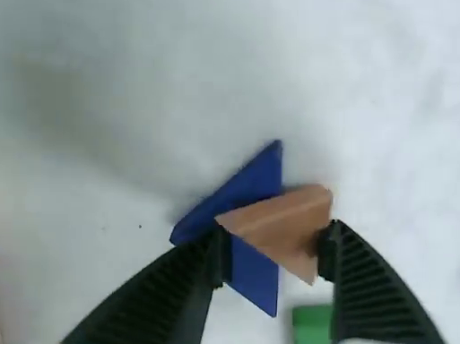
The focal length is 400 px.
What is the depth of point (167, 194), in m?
0.111
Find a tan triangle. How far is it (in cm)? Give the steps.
Position in the image: (288, 222)
Opposite edges: (262, 253), (308, 183)
Apparent size = sqrt((308 - 262)^2 + (253 - 183)^2) = 84 px
Physical size ≈ 2.4 cm
Depth = focal length * physical size / apparent size = 400 * 2.4 / 84 = 11.4 cm
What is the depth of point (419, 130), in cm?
9.4
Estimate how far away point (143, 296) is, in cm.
9.5
